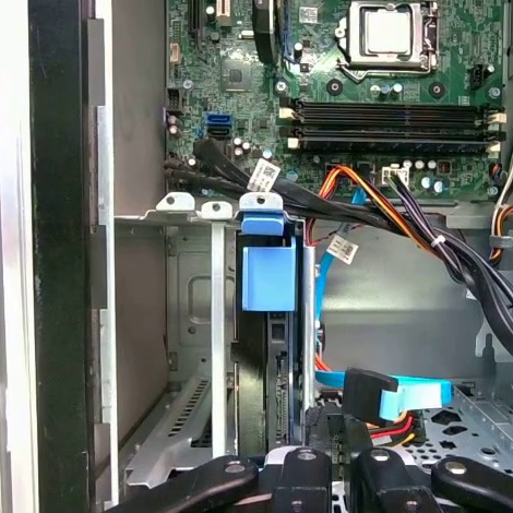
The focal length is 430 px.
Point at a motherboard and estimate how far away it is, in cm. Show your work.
Location: (378, 82)
Opposite edges: (167, 94), (501, 94)
Apparent size = 501 − 167 = 334 px
Real size ≈ 24.1 cm
Distance from the camera = focal length × real size ÷ apparent size = 430 × 24.1 ÷ 334 = 31.0 cm
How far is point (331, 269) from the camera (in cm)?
33.4
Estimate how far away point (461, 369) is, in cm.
34.2
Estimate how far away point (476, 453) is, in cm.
24.4
